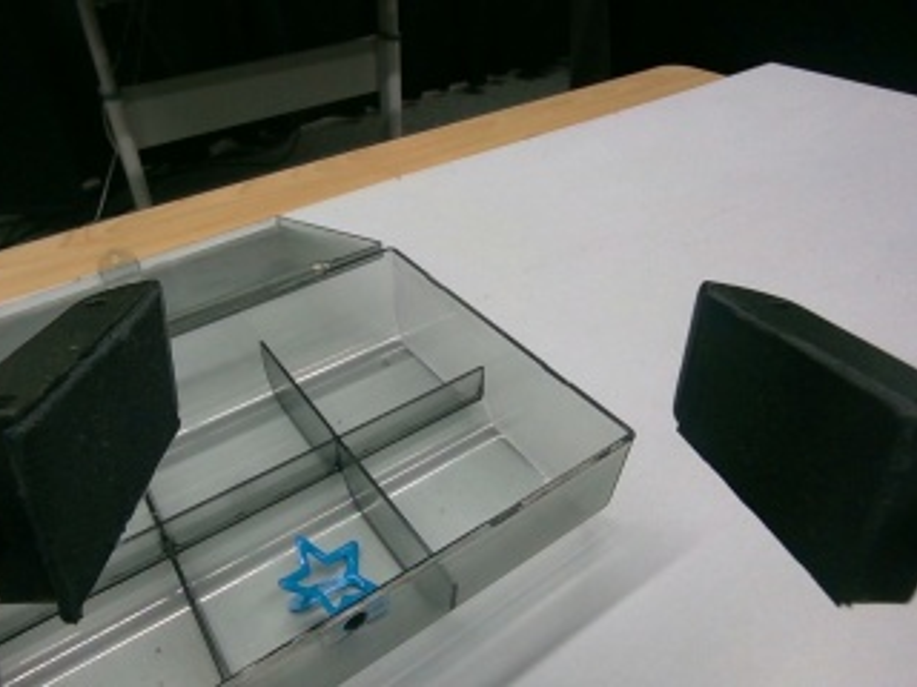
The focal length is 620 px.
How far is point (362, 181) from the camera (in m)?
0.43
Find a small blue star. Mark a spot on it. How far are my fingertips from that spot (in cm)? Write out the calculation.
Where the fingertips would meet: pixel (436, 355), depth ≈ 11.2 cm
Small blue star: pixel (319, 593), depth ≈ 17.9 cm
Forward = object depth − fingertip depth = 17.9 − 11.2 = 6.7 cm
Right of the fingertips ≈ -2.8 cm
Down from the fingertips ≈ 7.0 cm
Straight-line distance = √(forward² + right² + down²) = √(6.7² + (-2.8)² + 7.0²) = 10.1 cm
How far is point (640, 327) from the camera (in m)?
0.28
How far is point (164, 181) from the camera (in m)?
1.96
